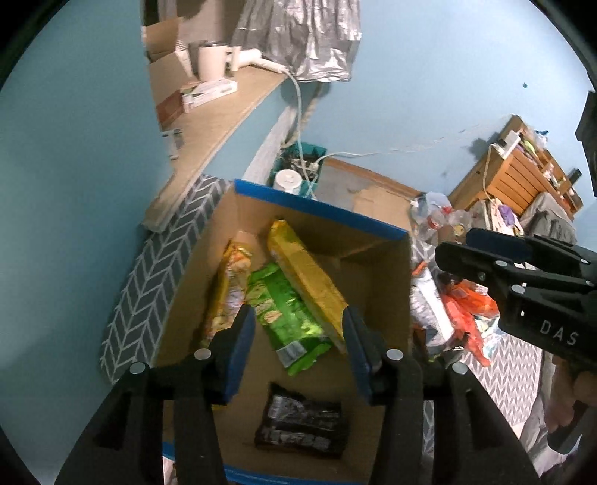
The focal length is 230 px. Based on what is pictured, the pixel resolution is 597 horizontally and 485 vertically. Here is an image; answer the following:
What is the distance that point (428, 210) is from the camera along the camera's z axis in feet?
4.102

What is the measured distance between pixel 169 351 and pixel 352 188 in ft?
4.587

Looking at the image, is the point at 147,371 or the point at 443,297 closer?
the point at 147,371

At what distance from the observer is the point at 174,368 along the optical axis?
69 millimetres

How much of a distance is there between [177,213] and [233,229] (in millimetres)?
122

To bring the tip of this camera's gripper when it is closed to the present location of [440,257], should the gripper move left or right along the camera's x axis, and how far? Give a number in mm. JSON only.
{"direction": "right", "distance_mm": 89}

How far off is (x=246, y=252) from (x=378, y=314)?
0.192 m

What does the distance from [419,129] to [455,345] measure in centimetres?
122.9

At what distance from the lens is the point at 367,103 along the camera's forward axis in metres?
1.011

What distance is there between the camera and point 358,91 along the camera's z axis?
96.3 centimetres

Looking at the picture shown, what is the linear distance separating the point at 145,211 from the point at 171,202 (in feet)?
0.149

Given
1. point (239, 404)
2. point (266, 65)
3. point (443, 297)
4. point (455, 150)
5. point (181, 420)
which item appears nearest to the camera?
point (181, 420)

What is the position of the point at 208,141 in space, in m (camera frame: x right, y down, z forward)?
(-0.171, -0.212, 0.386)

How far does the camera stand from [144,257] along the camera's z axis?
30.0 cm

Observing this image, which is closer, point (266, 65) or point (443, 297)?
point (443, 297)

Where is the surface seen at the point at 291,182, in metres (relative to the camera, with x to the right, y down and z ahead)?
(-0.026, -0.312, 1.011)

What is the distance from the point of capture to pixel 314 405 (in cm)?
22.4

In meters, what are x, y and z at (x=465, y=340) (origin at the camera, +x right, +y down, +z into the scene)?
(0.248, 0.131, 0.252)

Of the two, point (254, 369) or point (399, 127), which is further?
point (399, 127)

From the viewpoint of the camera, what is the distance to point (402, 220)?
1.354 meters

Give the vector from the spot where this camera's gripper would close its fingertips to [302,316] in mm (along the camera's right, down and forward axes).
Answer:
(7, 41, 130)

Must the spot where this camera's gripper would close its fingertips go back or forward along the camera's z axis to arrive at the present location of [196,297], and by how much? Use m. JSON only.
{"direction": "forward", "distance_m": 0.099}

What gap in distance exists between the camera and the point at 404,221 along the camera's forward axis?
1.354 meters

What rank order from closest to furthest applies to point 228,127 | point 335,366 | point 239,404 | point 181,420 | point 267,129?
point 181,420, point 239,404, point 335,366, point 228,127, point 267,129

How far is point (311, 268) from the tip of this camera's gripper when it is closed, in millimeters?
138

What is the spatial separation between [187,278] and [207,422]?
0.172 metres

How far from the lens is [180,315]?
0.642 ft
